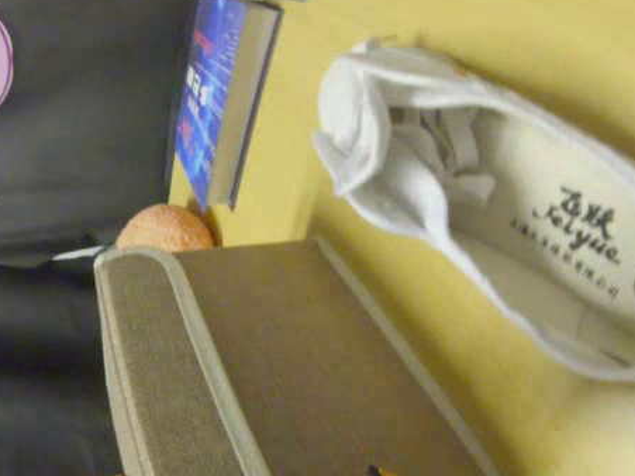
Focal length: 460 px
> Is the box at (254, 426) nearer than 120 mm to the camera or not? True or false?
False.
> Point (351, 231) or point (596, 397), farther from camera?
Point (351, 231).
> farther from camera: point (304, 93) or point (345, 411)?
Point (304, 93).
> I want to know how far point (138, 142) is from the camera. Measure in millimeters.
854 mm.
